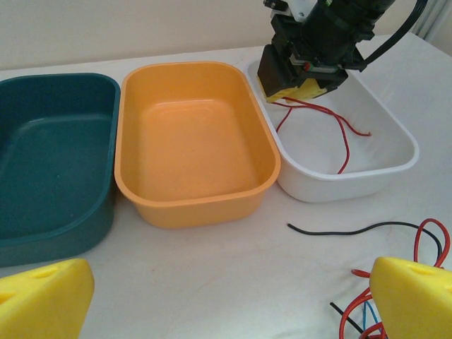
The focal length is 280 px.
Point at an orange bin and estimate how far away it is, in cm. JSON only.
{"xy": [198, 162], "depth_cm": 35.7}
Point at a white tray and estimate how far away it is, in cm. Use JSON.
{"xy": [309, 141], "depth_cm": 39.6}
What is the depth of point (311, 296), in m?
0.26
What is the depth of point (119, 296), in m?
0.25
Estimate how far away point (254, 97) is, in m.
0.35
